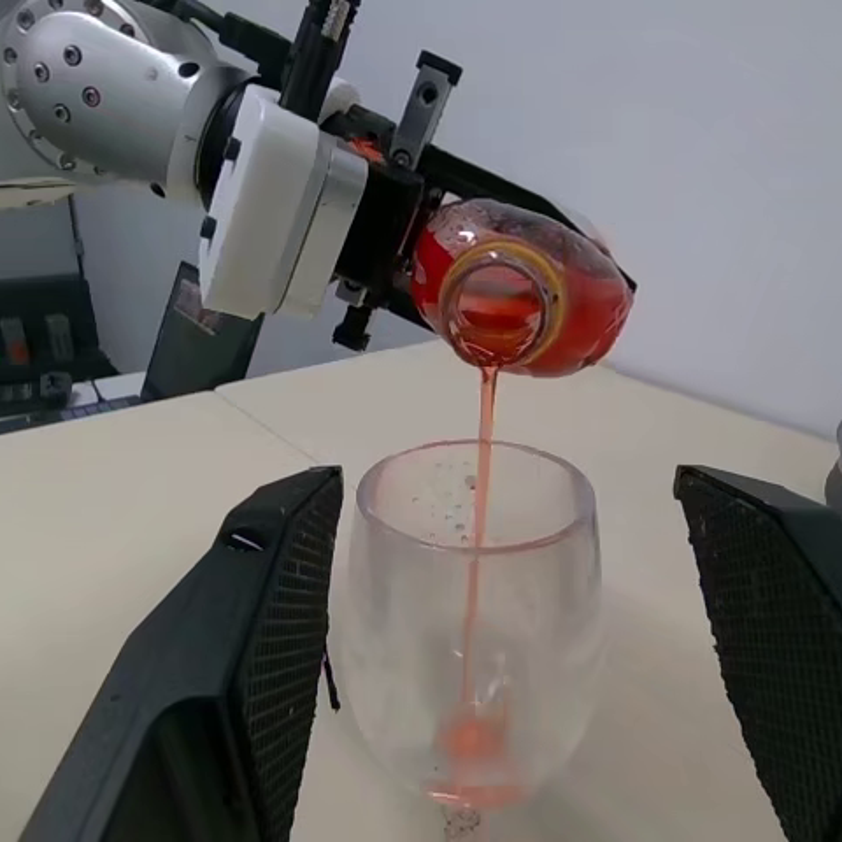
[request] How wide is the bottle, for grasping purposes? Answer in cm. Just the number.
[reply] 4.1
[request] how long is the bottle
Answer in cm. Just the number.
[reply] 5.9
